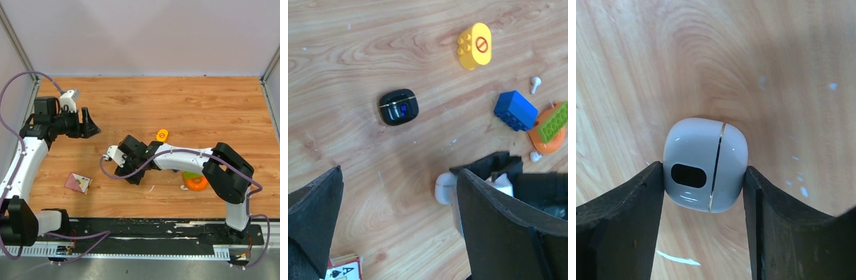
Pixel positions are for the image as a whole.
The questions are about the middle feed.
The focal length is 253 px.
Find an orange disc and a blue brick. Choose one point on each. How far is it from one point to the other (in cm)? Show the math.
Orange disc: at (547, 143), depth ≈ 45.4 cm
Blue brick: at (515, 109), depth ≈ 40.6 cm
Gap in the image plane ≈ 9.7 cm
Depth gap = 45.4 - 40.6 = 4.8 cm
Straight-line distance = √(gap in the image plane² + depth gap²) = √(9.7² + 4.8²) = 10.8 cm
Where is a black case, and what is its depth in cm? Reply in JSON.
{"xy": [398, 107], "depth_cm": 32.4}
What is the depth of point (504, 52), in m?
0.441
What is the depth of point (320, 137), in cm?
30.3
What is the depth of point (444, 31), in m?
0.384
